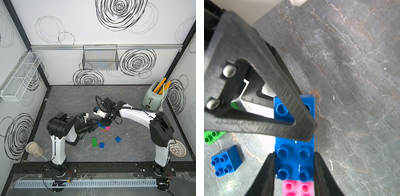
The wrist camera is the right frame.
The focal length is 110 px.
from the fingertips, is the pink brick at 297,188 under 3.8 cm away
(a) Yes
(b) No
(a) Yes
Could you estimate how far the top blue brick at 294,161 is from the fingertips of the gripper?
0.6 cm
